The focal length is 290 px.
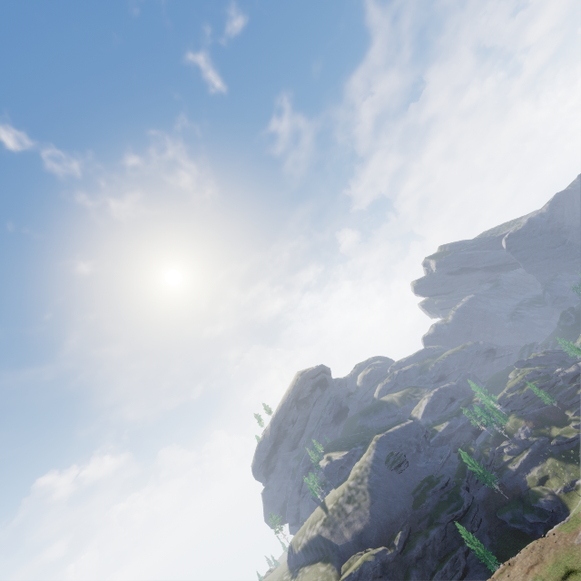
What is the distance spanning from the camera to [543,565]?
117ft

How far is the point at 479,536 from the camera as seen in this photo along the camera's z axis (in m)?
77.6

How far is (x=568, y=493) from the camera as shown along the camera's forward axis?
230ft

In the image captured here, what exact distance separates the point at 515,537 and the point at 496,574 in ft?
159

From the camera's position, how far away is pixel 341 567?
7556 centimetres

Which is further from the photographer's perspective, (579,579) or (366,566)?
(366,566)

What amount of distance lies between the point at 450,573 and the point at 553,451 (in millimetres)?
42511

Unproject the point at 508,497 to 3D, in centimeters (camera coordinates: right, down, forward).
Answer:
(5975, 5677, 7950)

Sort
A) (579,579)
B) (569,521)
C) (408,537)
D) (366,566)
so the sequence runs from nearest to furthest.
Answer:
(579,579), (569,521), (366,566), (408,537)

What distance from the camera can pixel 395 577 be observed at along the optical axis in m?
70.5

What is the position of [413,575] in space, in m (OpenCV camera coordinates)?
(29.56, 68.39, 69.81)

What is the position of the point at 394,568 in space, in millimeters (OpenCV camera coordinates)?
(25606, 68543, 71562)

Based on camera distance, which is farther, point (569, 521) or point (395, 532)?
point (395, 532)

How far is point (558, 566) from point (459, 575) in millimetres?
49613

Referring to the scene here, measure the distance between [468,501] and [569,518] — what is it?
49115mm

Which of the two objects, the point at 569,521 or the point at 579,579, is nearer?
the point at 579,579

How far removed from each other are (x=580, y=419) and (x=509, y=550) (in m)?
38.6

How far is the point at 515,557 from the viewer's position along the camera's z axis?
39.9 meters

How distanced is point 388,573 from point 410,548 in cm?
800

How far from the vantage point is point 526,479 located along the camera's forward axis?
79.9 m

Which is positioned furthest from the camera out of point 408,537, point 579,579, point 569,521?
point 408,537

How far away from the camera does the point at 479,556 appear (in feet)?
215

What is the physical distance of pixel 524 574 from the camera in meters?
36.7
